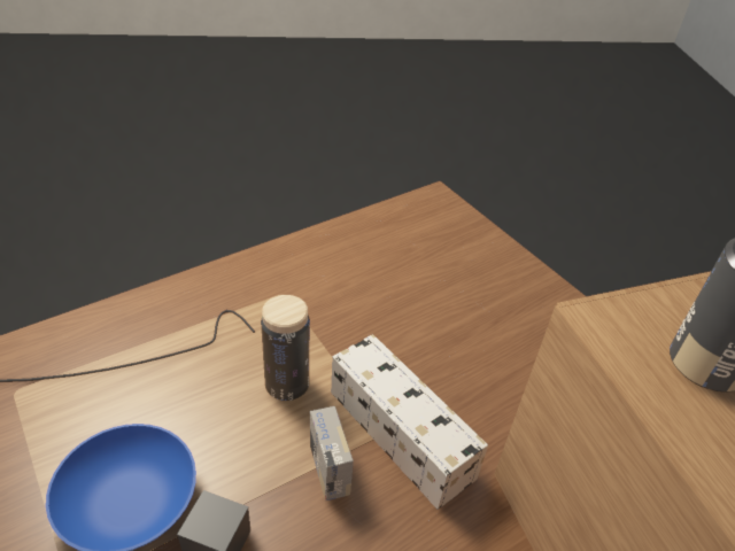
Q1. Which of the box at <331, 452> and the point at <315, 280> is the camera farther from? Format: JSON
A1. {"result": "point at <315, 280>"}

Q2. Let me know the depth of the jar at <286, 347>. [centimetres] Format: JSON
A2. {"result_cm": 79.6}

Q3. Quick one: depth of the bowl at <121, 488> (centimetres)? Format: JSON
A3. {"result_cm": 76.2}

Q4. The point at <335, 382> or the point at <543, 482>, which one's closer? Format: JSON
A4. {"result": "point at <543, 482>"}

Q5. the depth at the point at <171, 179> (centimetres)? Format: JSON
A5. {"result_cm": 284.3}

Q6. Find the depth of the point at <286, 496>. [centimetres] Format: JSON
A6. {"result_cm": 77.3}

